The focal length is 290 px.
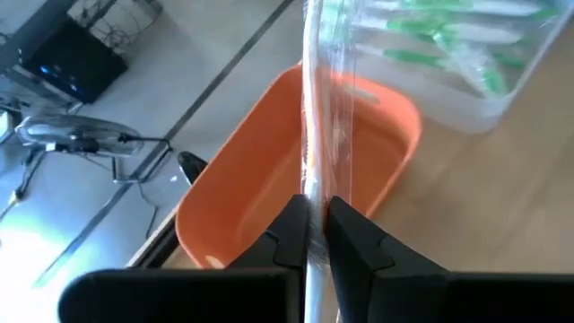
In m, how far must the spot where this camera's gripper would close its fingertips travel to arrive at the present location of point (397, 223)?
0.186

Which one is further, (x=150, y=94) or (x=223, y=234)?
(x=150, y=94)

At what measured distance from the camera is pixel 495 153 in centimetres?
26.1

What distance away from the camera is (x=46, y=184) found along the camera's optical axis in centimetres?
210.2

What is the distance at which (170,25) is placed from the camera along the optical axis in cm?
246.3

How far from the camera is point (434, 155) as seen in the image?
281mm

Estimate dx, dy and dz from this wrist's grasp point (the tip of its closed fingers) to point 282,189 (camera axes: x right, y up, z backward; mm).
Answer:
(-18, -9, -215)

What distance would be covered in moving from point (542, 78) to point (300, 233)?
1.064 feet

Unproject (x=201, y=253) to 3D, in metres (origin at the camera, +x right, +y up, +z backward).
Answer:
(-0.076, -0.077, -0.250)

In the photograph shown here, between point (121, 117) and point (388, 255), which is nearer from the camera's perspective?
point (388, 255)

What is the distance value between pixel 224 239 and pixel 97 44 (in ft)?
8.728

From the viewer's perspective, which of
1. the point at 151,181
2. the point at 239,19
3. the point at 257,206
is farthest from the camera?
the point at 239,19

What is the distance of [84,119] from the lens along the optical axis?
1419 mm

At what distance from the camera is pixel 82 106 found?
2.456 m

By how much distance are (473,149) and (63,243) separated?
2208 mm

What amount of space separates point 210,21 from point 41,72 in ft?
4.254

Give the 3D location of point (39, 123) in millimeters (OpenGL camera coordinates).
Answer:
(-1196, 197, -1380)

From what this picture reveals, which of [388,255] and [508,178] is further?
[508,178]

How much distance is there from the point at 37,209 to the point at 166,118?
3.753 feet

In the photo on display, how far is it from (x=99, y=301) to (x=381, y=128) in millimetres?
284

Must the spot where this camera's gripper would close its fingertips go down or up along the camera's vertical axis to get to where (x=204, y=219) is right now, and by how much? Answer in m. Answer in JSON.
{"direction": "down", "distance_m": 0.033}

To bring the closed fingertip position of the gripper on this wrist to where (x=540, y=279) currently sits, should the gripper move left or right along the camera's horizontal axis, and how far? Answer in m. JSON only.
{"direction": "right", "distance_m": 0.020}

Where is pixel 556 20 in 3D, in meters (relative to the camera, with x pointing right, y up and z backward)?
(0.222, 0.120, -0.239)

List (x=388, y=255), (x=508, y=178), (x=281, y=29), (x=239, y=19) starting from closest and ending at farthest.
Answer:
(x=388, y=255) → (x=508, y=178) → (x=281, y=29) → (x=239, y=19)

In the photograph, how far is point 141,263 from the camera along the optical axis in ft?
1.113

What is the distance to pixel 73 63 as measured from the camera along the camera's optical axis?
2223 mm

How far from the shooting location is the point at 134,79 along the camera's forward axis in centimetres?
230.6
